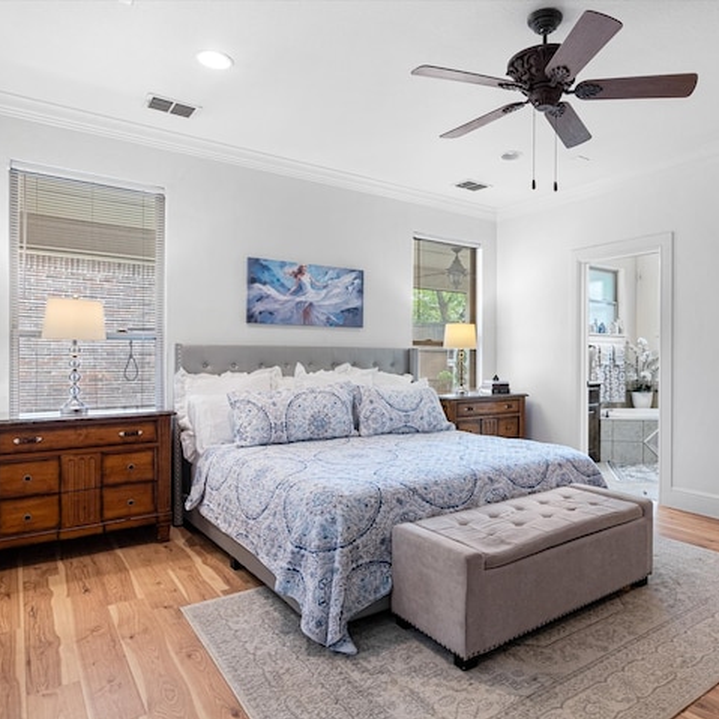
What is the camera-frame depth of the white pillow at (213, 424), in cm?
361.7
